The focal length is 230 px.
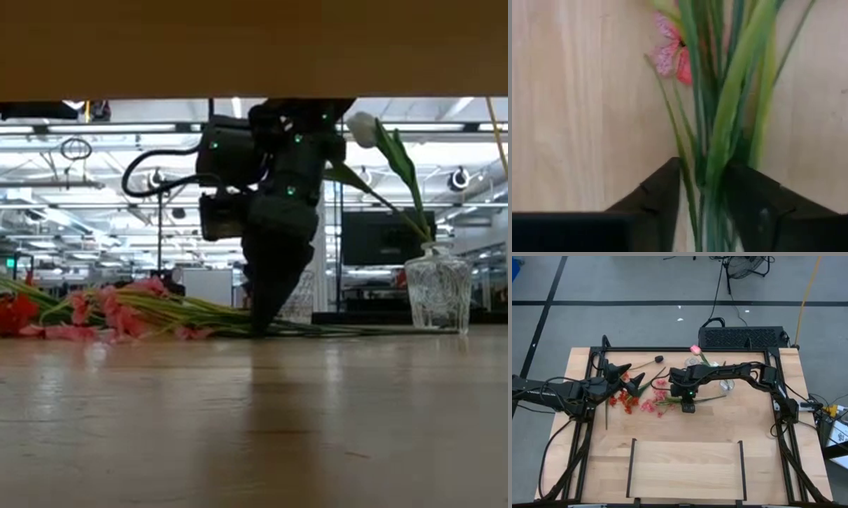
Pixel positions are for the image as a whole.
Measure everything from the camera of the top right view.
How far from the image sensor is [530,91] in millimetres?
119

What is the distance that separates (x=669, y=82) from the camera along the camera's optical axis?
97 millimetres

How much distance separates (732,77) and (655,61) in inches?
1.33

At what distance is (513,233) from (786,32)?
0.10 m

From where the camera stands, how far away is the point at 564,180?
0.12 m

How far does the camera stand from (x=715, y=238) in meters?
0.10

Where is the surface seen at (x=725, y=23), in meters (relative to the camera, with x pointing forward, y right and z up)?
(0.089, 0.018, 0.041)

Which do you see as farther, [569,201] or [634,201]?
[569,201]

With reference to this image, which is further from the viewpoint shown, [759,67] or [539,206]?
[539,206]

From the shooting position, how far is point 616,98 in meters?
0.10

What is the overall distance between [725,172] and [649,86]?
51 mm

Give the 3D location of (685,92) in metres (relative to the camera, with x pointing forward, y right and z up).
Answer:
(0.096, 0.003, 0.014)

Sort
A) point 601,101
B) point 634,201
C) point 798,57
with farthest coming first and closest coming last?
point 601,101 → point 798,57 → point 634,201

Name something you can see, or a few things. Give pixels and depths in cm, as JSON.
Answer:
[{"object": "artificial flowers", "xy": [724, 126], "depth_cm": 9.2}]

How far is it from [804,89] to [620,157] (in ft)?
0.28

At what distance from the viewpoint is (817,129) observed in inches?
3.51

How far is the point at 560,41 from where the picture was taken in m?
0.11

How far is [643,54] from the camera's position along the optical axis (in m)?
0.10
